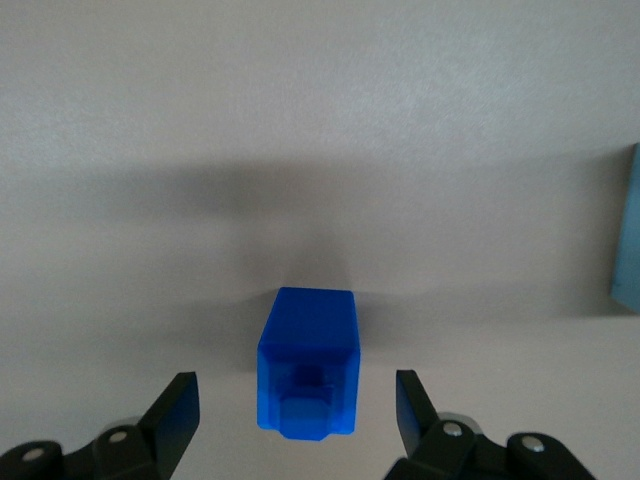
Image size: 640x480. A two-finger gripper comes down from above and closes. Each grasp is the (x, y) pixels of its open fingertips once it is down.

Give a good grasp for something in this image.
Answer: [[240, 367], [377, 371]]

